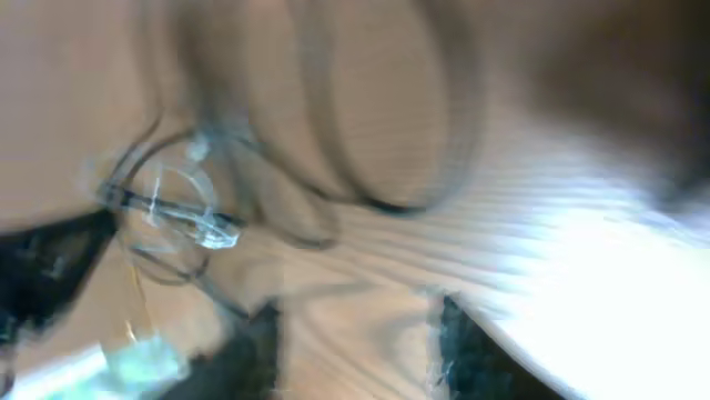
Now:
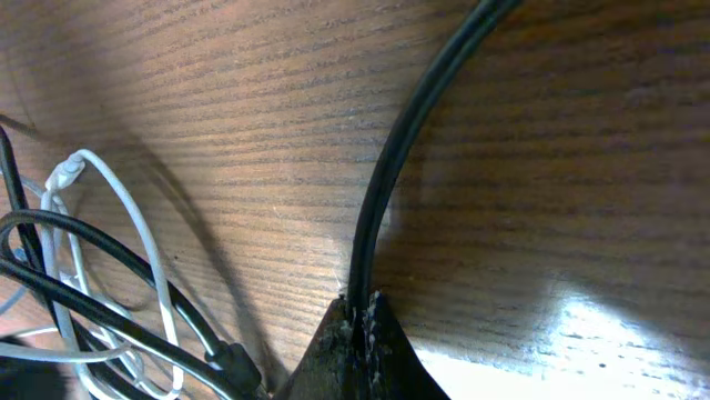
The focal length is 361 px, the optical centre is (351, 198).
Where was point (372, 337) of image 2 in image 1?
on the gripper
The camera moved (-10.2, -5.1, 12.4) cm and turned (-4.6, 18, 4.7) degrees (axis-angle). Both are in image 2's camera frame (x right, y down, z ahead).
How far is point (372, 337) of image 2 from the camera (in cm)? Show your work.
Match in image 1: it moves with the camera, so can't triangulate
Estimated depth ≈ 7.4 cm
